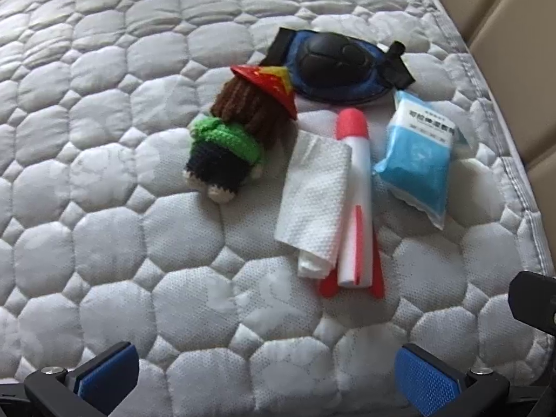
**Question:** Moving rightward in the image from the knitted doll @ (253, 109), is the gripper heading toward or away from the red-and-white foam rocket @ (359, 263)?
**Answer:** toward

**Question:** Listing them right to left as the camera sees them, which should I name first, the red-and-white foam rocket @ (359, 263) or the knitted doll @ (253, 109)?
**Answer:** the red-and-white foam rocket

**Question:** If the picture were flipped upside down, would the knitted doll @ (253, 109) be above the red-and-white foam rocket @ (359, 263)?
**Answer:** no

